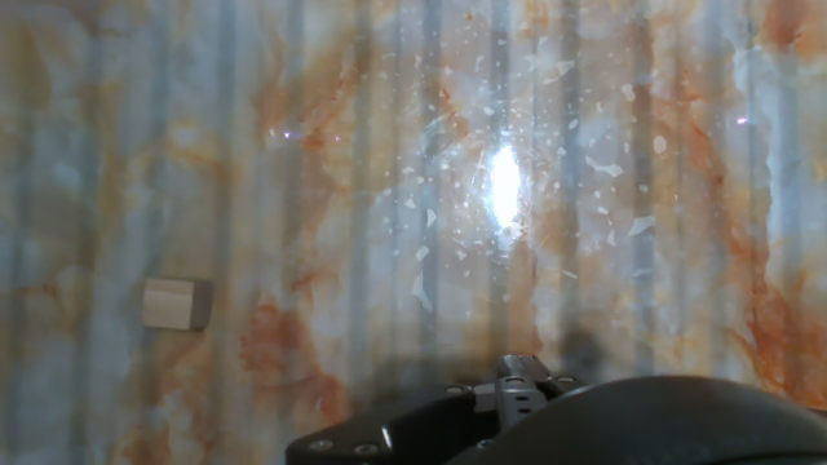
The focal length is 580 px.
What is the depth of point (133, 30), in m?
0.393
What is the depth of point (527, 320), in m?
0.372
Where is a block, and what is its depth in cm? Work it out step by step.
Pixel: (176, 297)
Edge pixels: (175, 328), (179, 279)
Apparent size = √((179 − 175)² + (328 − 279)²) = 49 px
Physical size ≈ 2.9 cm
Distance from the camera = focal length × physical size / apparent size = 580 × 2.9 / 49 = 34.3 cm
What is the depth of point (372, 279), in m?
0.378
